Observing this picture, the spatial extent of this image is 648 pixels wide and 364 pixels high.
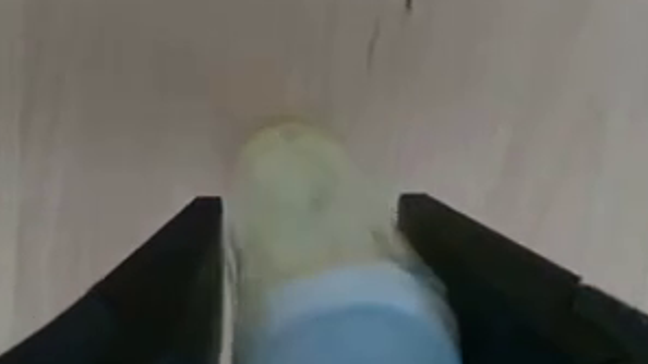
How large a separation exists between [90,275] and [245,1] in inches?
2.49

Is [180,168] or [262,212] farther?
[180,168]

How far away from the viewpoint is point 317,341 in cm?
8.1

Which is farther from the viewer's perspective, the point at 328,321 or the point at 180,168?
the point at 180,168

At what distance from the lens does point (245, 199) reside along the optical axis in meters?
0.120

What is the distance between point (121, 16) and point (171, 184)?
34 millimetres

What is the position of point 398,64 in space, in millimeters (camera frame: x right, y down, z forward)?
(14, -22, 134)

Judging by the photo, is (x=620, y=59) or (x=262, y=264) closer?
(x=262, y=264)

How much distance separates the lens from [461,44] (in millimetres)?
135

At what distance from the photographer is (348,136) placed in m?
0.138

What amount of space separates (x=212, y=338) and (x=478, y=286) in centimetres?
3.5

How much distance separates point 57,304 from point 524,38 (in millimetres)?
106

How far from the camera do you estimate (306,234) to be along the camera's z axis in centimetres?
9.5

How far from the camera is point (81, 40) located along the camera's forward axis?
12.1cm

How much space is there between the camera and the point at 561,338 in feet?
0.229

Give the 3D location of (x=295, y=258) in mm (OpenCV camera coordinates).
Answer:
(-4, 9, 88)

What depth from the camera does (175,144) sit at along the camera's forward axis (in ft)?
0.434
